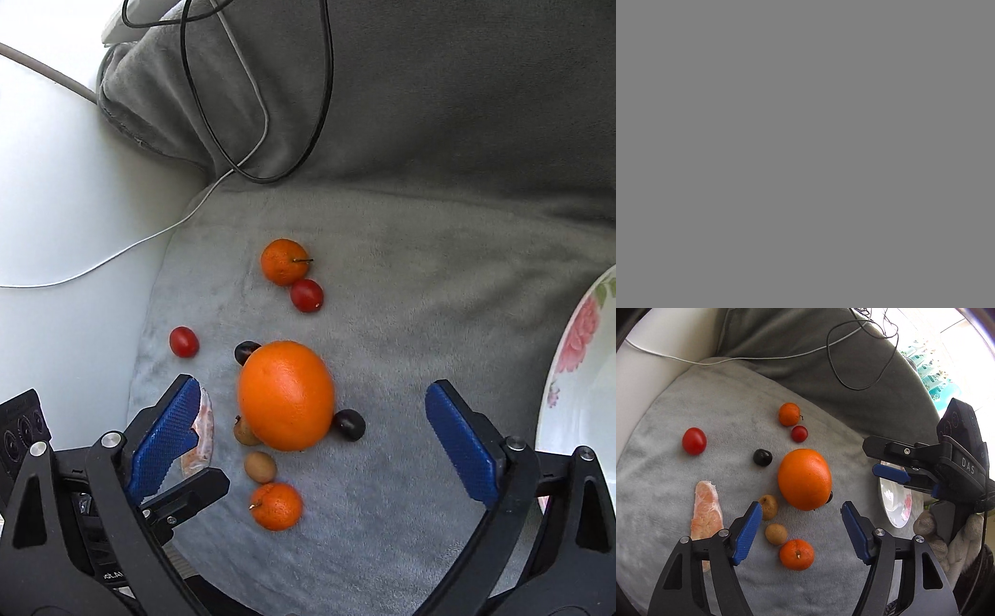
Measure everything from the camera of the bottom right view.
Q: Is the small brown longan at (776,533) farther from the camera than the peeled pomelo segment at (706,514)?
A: yes
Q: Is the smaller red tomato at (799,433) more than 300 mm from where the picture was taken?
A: no
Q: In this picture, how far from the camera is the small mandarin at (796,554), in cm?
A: 13.8 cm
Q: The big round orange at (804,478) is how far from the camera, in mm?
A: 149 mm
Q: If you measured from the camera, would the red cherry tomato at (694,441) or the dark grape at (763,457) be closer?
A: the red cherry tomato
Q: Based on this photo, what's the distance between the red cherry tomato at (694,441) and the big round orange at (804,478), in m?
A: 0.129 m
